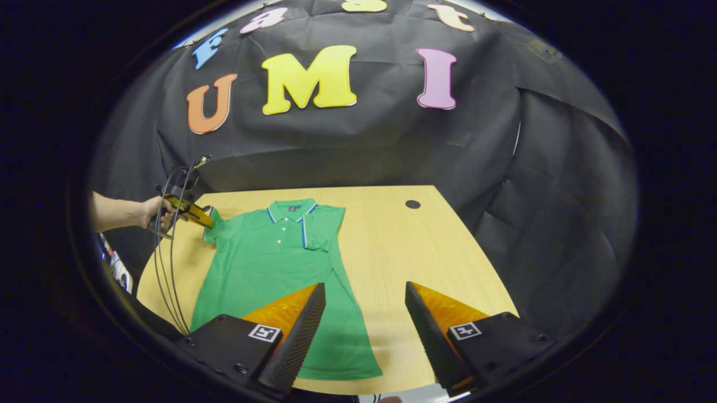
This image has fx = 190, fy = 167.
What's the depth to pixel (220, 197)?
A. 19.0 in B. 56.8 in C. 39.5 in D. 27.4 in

D

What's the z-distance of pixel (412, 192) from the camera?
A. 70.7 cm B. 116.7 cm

A

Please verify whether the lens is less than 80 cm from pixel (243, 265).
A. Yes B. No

A

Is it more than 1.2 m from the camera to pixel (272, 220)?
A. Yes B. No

B

